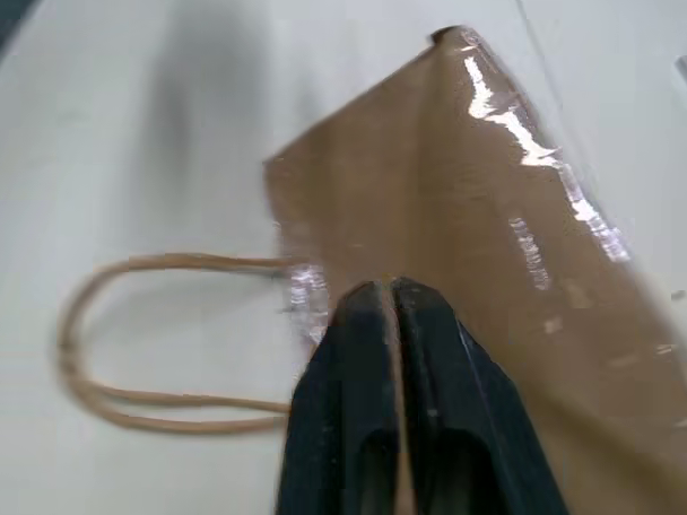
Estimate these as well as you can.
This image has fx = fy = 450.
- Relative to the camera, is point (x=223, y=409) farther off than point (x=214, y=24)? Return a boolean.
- false
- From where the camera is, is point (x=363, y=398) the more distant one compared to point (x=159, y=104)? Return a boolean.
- false
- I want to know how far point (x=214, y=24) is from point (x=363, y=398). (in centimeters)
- 29.3 cm
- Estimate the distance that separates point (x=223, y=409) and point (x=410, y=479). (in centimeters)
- 11.5 cm
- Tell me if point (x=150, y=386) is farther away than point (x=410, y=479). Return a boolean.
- true
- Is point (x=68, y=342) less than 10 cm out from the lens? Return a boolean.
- false
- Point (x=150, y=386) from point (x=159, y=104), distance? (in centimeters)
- 15.5 cm
